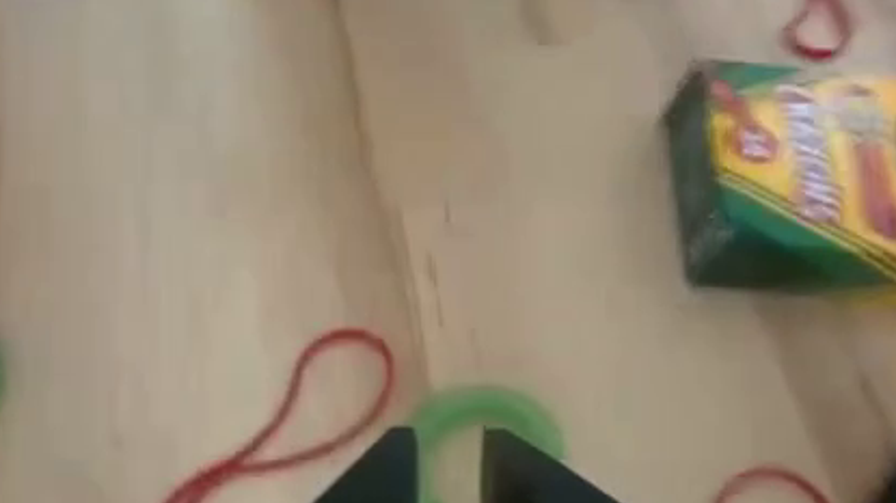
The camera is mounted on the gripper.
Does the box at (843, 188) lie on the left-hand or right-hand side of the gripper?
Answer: right
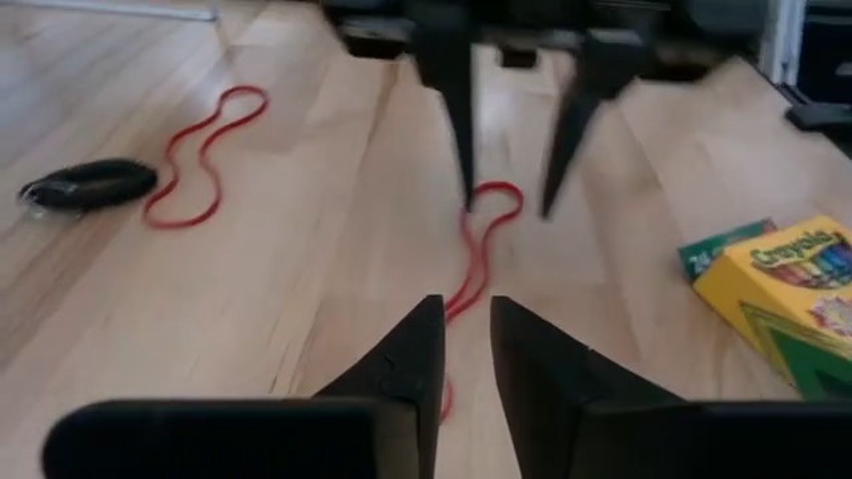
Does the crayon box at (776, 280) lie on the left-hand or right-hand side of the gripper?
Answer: right
